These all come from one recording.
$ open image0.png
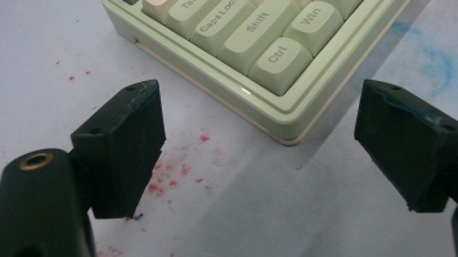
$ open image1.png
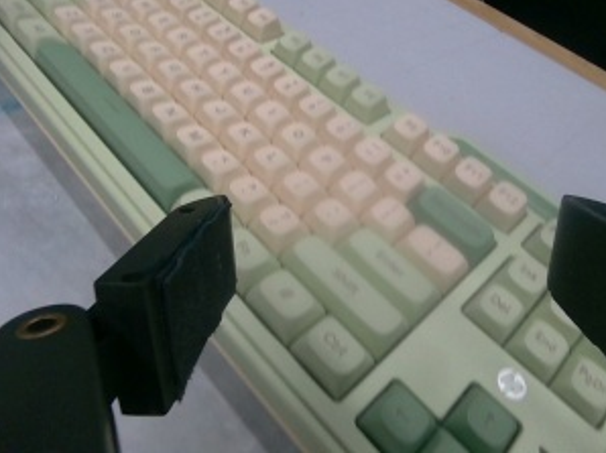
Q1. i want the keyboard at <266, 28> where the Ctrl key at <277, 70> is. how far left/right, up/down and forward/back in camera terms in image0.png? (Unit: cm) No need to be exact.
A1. Right 0 cm, down 2 cm and back 1 cm

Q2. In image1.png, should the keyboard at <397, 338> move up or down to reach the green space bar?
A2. Up

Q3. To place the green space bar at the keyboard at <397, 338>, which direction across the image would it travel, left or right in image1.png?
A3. Right

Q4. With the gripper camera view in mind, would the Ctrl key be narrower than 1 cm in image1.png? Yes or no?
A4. No

